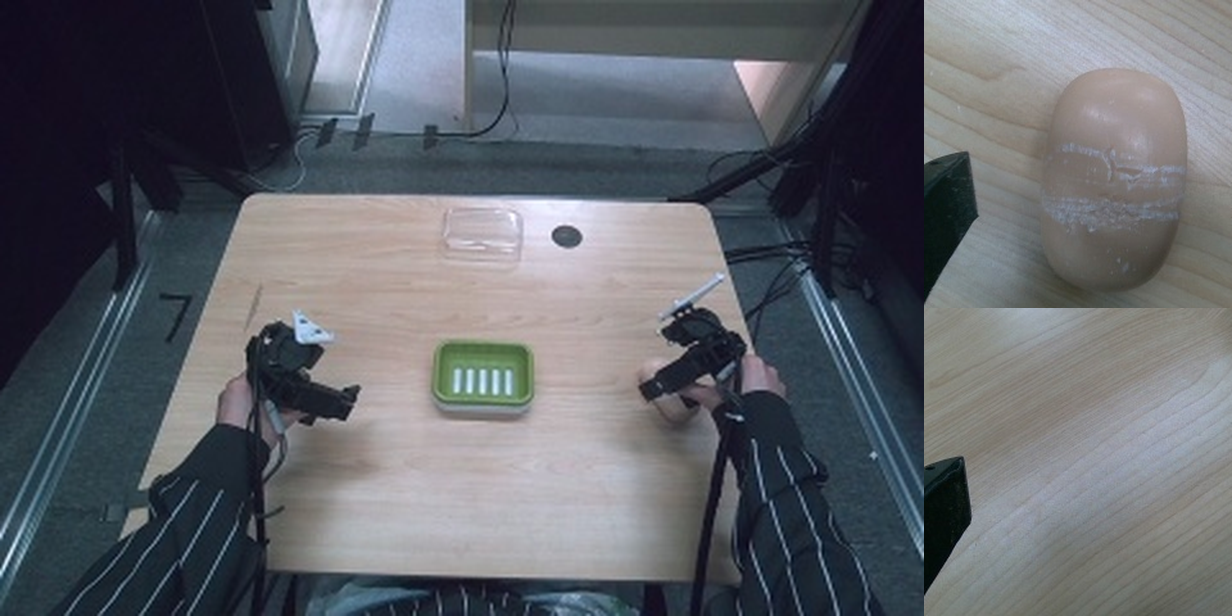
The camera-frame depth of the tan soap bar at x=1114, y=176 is 4.0 inches.
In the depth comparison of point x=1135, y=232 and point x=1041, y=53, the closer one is point x=1135, y=232.
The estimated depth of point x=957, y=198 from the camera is 3.3 inches.
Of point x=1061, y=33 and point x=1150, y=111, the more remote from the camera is point x=1061, y=33.
